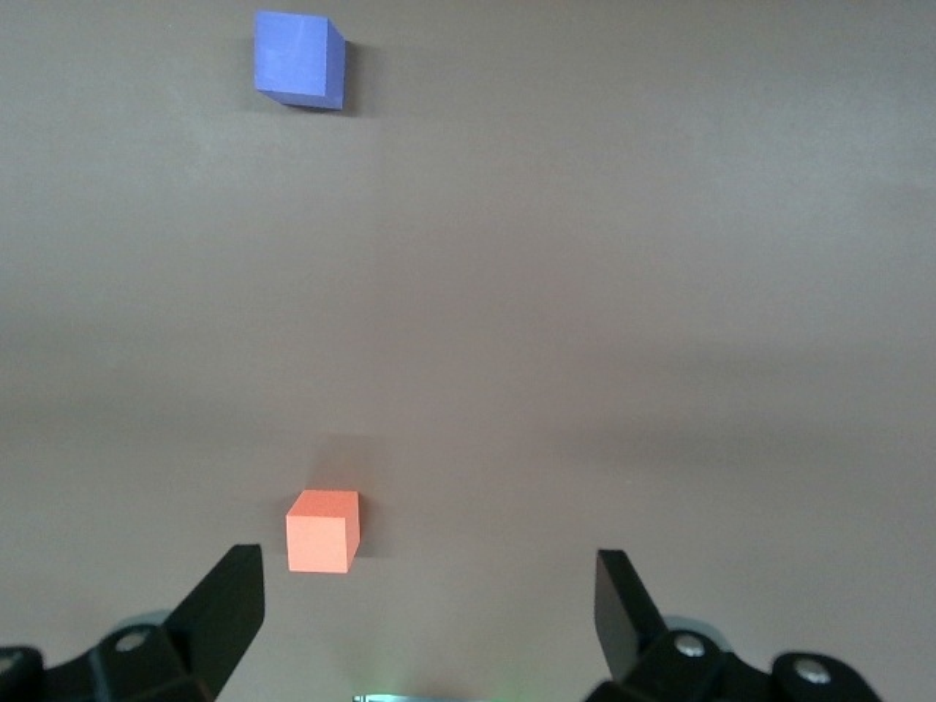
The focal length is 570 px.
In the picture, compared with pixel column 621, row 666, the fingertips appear higher.
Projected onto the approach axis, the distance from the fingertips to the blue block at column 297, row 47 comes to 32.9 centimetres.
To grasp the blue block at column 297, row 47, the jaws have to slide left.
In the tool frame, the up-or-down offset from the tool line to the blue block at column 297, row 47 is 27.3 centimetres up.
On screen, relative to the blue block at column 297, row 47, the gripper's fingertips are lower.
